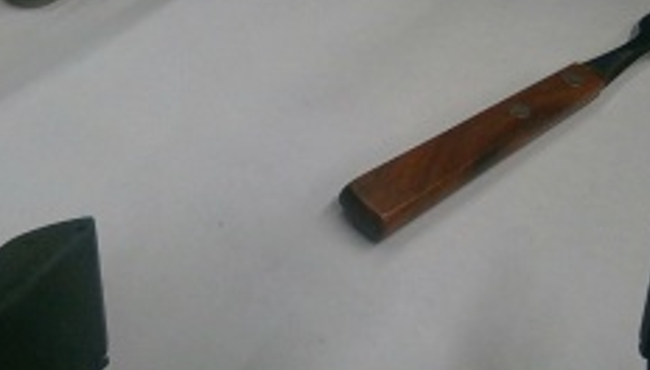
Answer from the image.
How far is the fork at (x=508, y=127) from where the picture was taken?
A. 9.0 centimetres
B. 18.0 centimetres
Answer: B
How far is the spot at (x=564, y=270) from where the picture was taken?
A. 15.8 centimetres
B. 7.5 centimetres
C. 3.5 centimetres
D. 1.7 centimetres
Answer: A
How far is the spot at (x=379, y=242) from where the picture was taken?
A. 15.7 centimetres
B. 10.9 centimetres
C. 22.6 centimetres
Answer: A
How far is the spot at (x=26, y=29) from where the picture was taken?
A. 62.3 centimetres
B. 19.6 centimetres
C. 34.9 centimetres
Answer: B
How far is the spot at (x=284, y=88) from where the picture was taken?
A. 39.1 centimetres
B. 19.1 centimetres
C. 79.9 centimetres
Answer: B
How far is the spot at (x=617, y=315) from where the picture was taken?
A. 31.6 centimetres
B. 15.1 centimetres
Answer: B
